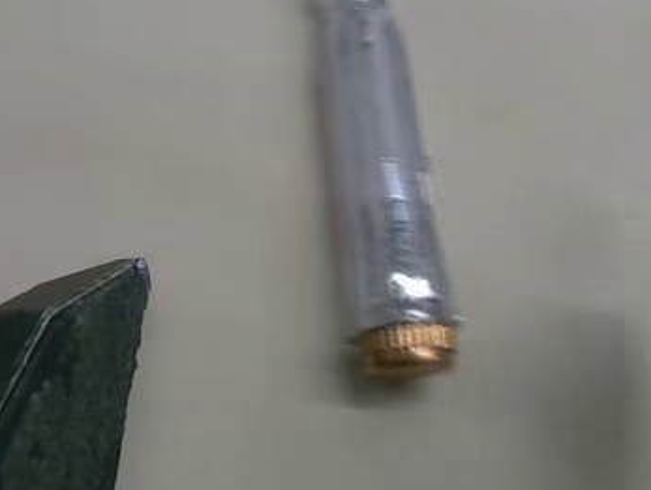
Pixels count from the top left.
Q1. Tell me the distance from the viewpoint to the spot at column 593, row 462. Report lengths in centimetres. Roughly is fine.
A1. 10 cm or so.

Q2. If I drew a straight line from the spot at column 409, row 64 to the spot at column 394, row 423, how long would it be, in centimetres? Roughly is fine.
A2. 6 cm

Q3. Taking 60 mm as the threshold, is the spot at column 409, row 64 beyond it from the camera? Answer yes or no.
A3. yes

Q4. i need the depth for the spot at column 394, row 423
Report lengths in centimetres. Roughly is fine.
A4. The depth is 11 cm.

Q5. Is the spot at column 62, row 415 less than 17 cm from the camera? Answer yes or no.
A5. yes

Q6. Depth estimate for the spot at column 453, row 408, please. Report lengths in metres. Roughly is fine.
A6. About 0.11 m.

